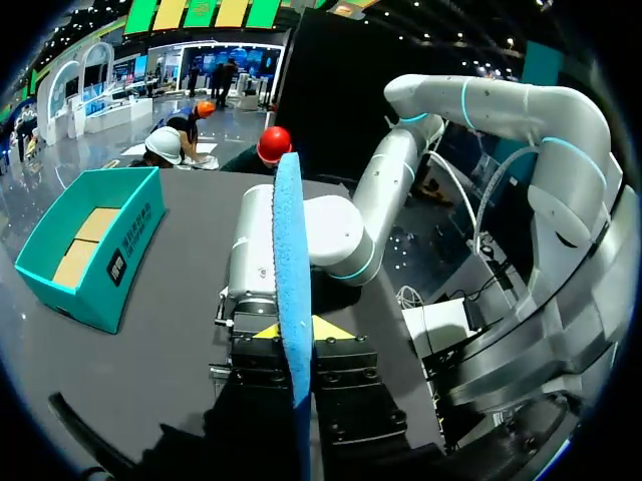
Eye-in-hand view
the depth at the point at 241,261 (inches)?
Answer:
11.0 in
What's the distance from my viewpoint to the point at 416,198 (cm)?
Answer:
295.1 cm
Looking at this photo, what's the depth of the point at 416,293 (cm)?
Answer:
153.1 cm
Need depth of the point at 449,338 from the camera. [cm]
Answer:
66.7 cm
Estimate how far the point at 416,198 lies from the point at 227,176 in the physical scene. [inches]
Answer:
117.3 in
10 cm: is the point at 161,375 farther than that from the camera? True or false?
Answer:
true
